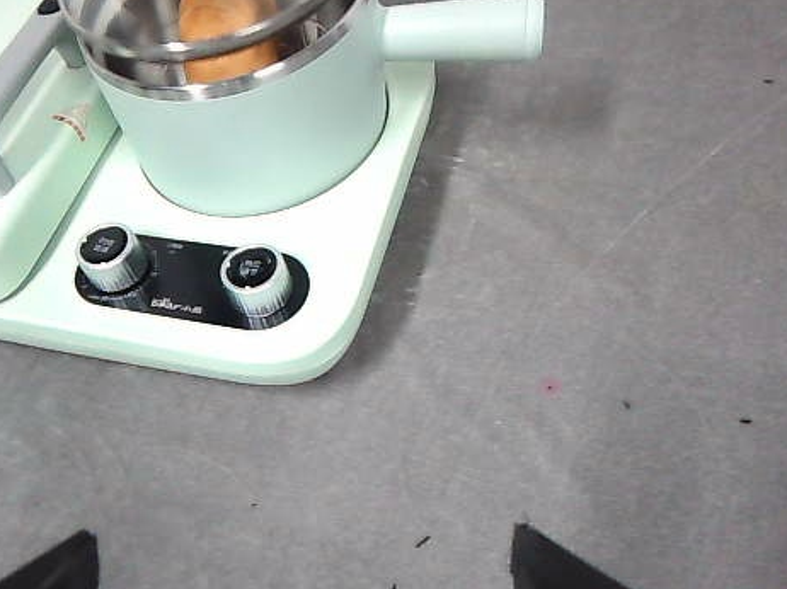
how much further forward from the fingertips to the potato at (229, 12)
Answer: 31.8 centimeters.
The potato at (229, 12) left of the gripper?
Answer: Yep.
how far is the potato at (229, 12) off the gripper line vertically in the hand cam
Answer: Up by 9.9 centimeters.
